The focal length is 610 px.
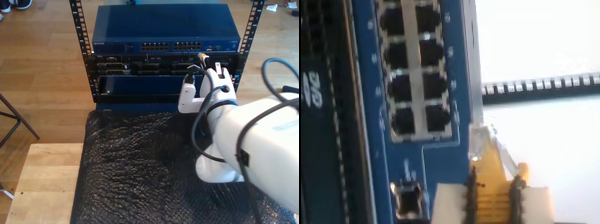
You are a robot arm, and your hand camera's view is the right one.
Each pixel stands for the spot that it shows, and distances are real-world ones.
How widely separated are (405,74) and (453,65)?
0.067ft

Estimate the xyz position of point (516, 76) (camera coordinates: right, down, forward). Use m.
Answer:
(0.116, -0.062, 1.070)

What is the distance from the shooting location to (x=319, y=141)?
252 millimetres

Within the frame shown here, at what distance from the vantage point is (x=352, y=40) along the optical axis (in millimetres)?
247

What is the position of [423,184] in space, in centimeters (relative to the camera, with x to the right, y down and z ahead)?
(-1.1, 3.1, 26.6)

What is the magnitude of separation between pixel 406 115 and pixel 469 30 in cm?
4.5

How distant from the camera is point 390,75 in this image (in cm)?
25.5

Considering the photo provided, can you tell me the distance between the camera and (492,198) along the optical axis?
5.29 inches

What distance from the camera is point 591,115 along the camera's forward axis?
1023 mm

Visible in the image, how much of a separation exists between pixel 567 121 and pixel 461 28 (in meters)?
0.804

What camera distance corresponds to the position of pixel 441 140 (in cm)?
26.2

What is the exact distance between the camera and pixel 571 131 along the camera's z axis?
1.020 metres

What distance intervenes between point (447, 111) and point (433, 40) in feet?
0.101

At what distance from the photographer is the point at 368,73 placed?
10.03 inches

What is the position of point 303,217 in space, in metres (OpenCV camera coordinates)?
(-0.060, 0.043, 0.260)

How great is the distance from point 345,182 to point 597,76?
2.782 feet

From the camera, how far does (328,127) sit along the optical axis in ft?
0.823
